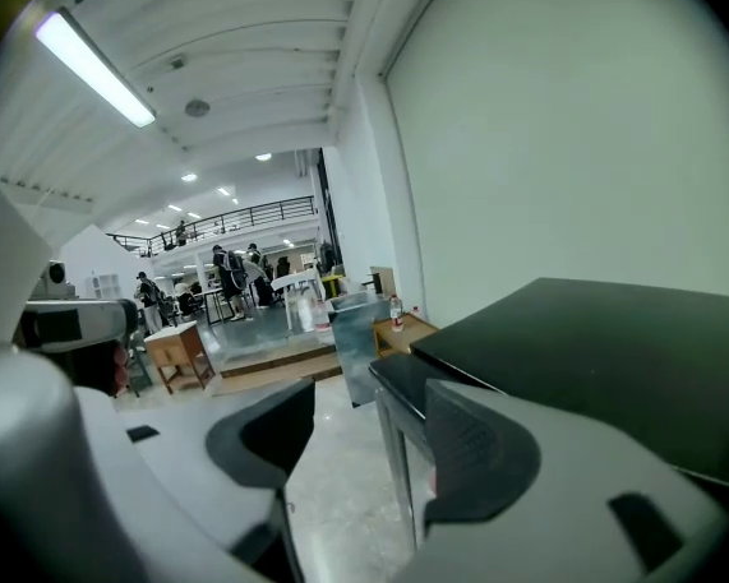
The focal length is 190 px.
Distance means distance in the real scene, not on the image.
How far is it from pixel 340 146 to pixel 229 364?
308.2 centimetres

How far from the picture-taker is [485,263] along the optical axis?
83.6cm

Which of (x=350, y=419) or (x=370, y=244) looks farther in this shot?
(x=370, y=244)

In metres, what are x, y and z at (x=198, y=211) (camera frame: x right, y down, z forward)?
(-5.049, -2.404, 4.591)

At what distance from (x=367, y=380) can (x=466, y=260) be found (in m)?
1.12

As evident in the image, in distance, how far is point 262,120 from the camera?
165.7 centimetres

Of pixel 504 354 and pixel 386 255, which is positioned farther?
pixel 386 255

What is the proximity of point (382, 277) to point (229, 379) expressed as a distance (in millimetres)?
2133

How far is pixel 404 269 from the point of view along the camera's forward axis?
4.498 ft

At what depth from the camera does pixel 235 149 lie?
1.82 m

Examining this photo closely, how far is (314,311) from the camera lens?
2.38 m

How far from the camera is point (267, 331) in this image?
310.6cm

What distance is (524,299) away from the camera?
9.13 inches

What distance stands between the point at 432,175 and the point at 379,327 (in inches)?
40.10

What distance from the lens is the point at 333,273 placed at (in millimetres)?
4130

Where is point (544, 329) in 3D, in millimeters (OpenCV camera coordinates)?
(175, 38, 145)
